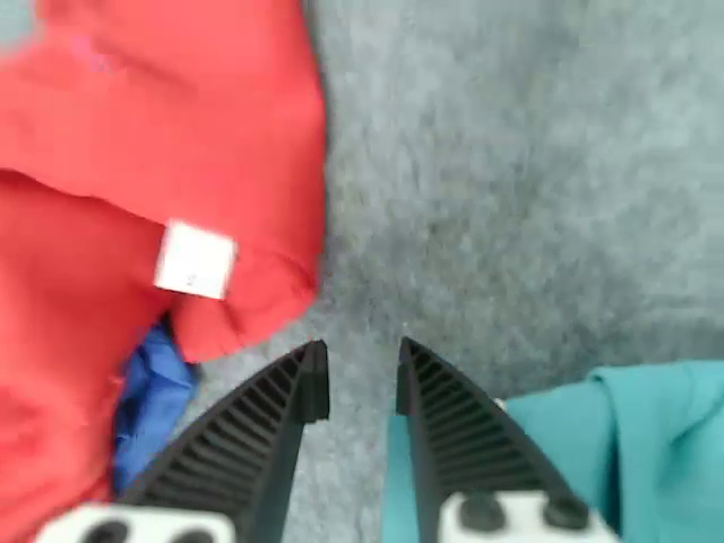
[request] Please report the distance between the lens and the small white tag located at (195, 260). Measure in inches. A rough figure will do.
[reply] ~6 in.
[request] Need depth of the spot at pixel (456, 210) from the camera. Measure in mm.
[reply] ~155 mm.
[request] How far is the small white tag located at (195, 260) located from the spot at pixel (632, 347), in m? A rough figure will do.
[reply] ~0.13 m.
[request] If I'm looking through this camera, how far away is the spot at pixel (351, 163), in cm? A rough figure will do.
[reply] ~16 cm.
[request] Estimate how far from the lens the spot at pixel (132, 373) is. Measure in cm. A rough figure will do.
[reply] ~16 cm.
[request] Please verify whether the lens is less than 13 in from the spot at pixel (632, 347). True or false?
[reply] True.
